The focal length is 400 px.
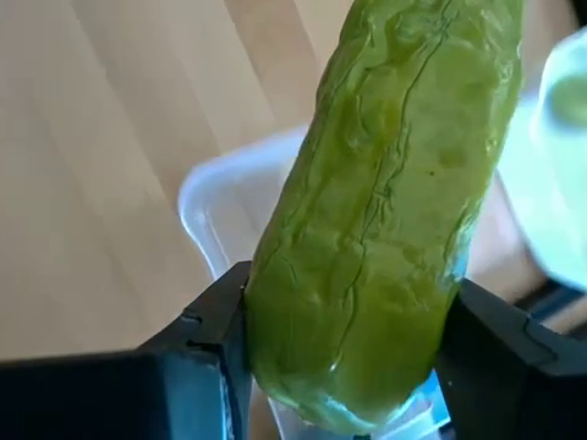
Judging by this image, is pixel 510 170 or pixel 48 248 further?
pixel 510 170

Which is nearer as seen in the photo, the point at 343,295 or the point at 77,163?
the point at 343,295

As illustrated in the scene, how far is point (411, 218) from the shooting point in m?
0.07

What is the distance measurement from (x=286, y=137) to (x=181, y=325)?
0.772ft

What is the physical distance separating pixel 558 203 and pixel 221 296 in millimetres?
298

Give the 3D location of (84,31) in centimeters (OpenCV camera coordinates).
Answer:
(-13.6, -12.3, 26.6)

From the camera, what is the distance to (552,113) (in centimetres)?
31.1

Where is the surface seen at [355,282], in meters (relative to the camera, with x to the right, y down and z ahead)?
(0.012, 0.012, 0.075)

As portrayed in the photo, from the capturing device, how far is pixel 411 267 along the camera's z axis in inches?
2.95

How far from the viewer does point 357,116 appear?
7.8 centimetres

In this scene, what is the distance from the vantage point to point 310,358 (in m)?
0.08

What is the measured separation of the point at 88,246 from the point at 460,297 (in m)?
0.26

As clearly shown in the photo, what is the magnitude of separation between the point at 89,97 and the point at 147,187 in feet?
0.23

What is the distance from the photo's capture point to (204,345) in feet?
0.21

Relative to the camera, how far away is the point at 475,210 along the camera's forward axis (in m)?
0.08

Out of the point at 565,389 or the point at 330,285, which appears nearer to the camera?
the point at 565,389

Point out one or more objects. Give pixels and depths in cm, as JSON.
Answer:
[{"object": "elongated green pod", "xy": [385, 209], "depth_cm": 7.5}]

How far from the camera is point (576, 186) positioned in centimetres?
33.3
